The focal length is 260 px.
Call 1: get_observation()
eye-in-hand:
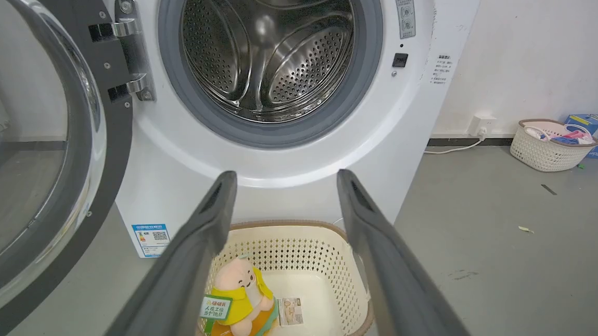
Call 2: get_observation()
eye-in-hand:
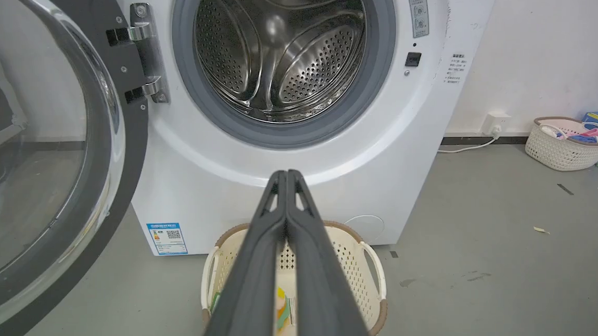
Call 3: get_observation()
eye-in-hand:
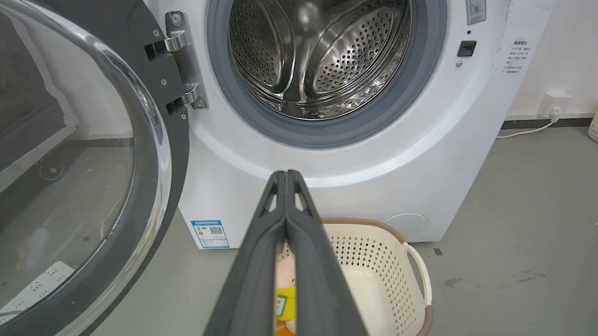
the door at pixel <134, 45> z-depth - 269 millimeters
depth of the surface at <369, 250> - 574 millimeters
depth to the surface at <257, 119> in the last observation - 431 millimeters
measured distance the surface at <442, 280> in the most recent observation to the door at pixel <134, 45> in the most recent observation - 727 millimeters
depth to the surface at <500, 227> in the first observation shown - 795 millimeters
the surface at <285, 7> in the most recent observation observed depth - 638 millimeters
